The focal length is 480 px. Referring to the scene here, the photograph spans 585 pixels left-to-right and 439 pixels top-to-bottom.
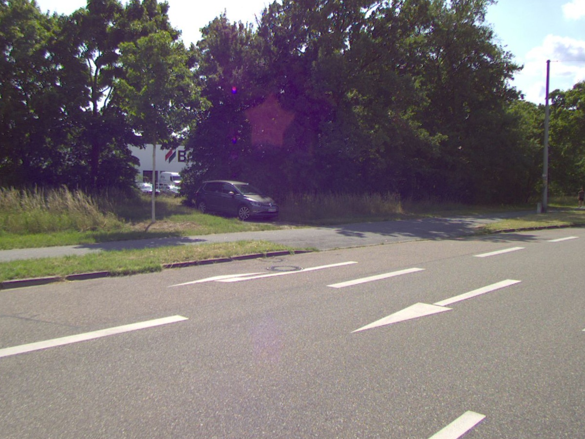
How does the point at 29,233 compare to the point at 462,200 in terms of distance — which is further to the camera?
the point at 462,200

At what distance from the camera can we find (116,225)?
14.8 metres

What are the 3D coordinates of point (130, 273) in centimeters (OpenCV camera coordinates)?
(-305, 100, 887)

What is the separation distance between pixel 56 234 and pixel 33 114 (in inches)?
593

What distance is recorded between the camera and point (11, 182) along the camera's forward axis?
2431 centimetres

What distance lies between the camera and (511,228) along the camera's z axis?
21.3m

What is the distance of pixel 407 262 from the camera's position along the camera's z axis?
11098 millimetres

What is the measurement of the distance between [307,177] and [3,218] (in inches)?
648

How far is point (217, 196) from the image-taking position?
2136cm

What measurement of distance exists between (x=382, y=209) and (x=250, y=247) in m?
16.0

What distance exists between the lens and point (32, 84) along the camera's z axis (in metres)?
25.9

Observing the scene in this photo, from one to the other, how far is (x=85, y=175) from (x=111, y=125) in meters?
5.56

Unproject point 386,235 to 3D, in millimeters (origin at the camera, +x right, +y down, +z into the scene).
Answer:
(3202, 516, 17343)

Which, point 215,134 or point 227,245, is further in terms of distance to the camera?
point 215,134

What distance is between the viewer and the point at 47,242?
11706 mm

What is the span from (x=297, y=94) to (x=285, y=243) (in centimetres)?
1691

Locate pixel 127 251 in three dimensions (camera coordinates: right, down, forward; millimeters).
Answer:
(-3713, 700, 10561)

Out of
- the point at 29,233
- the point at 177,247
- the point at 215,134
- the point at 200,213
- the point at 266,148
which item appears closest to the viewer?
the point at 177,247

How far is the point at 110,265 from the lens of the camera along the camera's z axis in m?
9.00

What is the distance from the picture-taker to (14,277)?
301 inches

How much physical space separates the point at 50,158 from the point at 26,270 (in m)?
19.0

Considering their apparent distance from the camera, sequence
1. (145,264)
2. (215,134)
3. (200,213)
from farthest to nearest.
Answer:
1. (215,134)
2. (200,213)
3. (145,264)

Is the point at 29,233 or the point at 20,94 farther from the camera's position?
the point at 20,94
